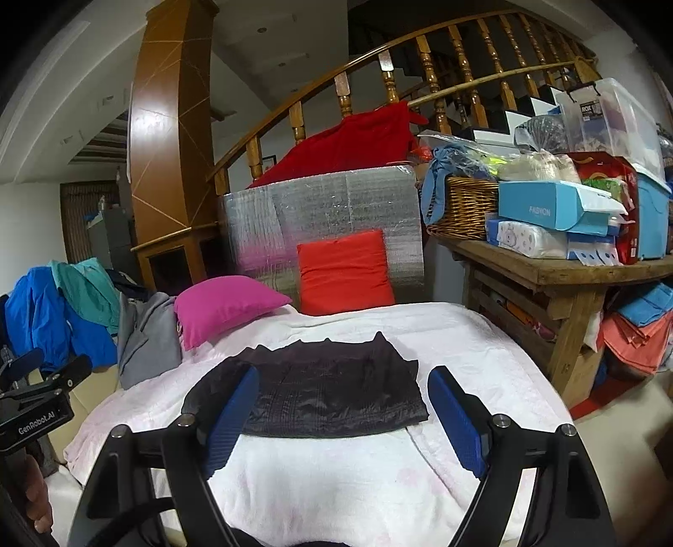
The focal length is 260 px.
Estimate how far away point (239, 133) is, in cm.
339.0
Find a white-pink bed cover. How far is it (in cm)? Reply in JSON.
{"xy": [398, 489], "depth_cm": 30.4}
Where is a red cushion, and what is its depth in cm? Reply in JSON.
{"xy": [344, 272], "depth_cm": 109.8}
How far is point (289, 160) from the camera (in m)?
1.081
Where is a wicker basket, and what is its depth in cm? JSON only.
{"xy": [470, 198], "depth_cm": 70.8}
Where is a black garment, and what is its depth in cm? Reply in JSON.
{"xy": [323, 390], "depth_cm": 46.7}
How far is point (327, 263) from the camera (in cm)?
113.9
